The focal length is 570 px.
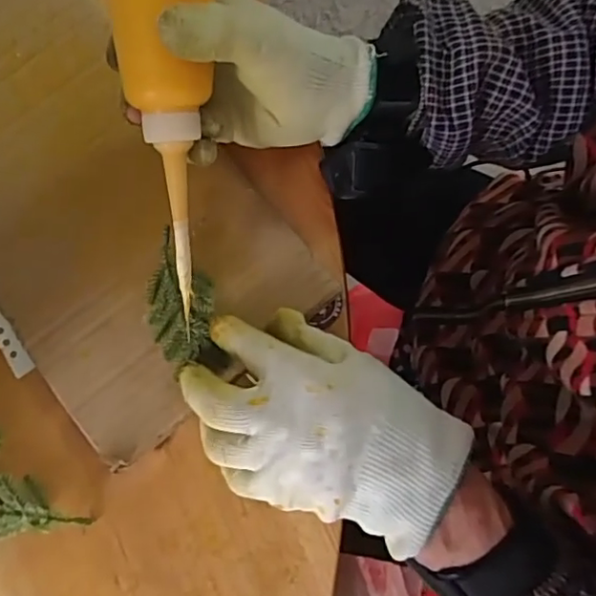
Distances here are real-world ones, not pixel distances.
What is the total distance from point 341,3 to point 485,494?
3.842ft

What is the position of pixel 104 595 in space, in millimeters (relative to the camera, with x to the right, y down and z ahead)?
(-107, 162, 322)

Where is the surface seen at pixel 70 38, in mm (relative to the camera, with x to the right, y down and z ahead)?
(-153, -174, 360)

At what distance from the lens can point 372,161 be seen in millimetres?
337

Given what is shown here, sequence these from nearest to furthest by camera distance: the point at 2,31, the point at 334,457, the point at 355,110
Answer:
the point at 334,457 < the point at 355,110 < the point at 2,31

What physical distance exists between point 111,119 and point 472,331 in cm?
32.1

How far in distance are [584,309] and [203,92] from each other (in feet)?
0.697

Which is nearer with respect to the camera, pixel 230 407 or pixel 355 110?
pixel 230 407

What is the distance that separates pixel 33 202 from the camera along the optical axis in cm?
34.7

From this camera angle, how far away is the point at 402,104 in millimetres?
334

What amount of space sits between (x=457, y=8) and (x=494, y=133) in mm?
80

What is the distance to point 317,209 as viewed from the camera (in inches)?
13.84

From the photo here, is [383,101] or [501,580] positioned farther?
[383,101]

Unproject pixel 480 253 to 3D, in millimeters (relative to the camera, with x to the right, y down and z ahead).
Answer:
(145, -37, 465)

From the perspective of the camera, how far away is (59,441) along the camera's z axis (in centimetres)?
33.4

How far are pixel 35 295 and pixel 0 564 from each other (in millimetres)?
150

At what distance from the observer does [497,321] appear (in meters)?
0.434

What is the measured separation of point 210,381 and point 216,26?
17.5 centimetres

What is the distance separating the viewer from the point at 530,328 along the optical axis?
1.087ft

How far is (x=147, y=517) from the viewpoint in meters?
0.327

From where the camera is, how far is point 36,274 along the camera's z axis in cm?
34.1

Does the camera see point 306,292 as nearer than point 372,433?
No

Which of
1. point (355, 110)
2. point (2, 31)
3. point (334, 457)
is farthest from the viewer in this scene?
point (2, 31)
